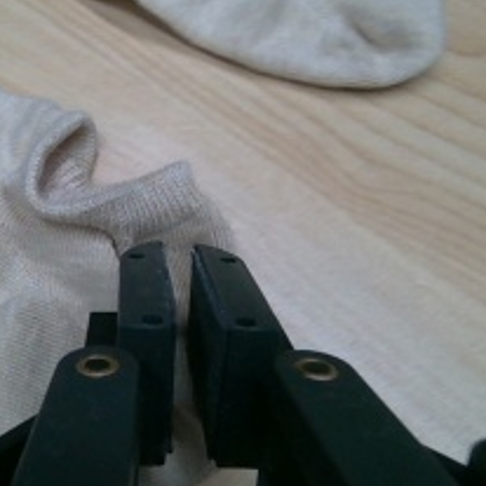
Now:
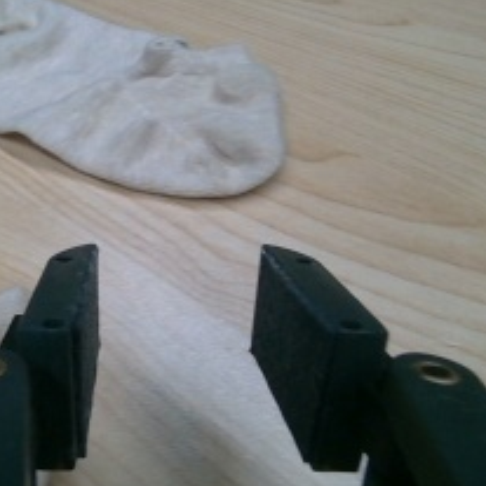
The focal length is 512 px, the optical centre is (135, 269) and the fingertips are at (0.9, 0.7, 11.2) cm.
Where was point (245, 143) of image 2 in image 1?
[400, 25]
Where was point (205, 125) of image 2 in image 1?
[348, 0]
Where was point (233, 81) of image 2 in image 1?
out of view
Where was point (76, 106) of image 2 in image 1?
out of view
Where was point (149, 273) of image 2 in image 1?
[283, 171]
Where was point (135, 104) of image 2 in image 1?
out of view
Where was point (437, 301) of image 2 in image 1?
out of view
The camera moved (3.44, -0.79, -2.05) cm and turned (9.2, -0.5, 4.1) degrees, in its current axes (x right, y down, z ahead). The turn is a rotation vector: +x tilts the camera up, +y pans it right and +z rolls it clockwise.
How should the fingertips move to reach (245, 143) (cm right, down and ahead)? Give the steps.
Match in image 1: (400, 25)
Lens distortion: small
With the camera's turn undone = (400, 25) rotated by (-9.2, 0.5, -4.1) degrees = (375, 102)
Shift in x = 375 − 245 = 130 px
Pixels from centre = 375 − 135 = 240 px
Depth = (focal length × move right − pixels from centre × move ahead) ÷ shift = (512 × 3.44 − 240 × (-2.05)) ÷ 130 = (1761.28 − (-492)) ÷ 130 = 2253.28 ÷ 130 = 17.3 cm
Right of the camera = (x − centre x) × depth ÷ focal length = (245 − 135) × 17.3 ÷ 512 = 3.7 cm
Down from the camera = (y − centre y) × depth ÷ focal length = (143 − 269) × 17.3 ÷ 512 = -4.3 cm
From the fingertips = (right, down, depth) − fingertips = (3.7, -4.3, 17.3) − (0.9, 0.7, 11.2) = (2.8, -5.0, 6.1) cm
If I closed now, would that point be between the fingertips? no
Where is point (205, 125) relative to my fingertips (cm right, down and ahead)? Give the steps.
Match in image 1: (348, 0)
Lens distortion: small
With the camera's turn undone = (348, 0) rotated by (-9.2, 0.5, -4.1) degrees = (323, 83)
Shift in x = 323 − 205 = 118 px
Pixels from centre = 323 − 135 = 188 px
Depth = (focal length × move right − pixels from centre × move ahead) ÷ shift = (512 × 3.44 − 188 × (-2.05)) ÷ 118 = (1761.28 − (-385.4)) ÷ 118 = 2146.68 ÷ 118 = 18.2 cm
Right of the camera = (x − centre x) × depth ÷ focal length = (205 − 135) × 18.2 ÷ 512 = 2.5 cm
Down from the camera = (y − centre y) × depth ÷ focal length = (125 − 269) × 18.2 ÷ 512 = -5.1 cm
From the fingertips = (right, down, depth) − fingertips = (2.5, -5.1, 18.2) − (0.9, 0.7, 11.2) = (1.6, -5.8, 7.0) cm
If I closed now, would that point be between the fingertips? no
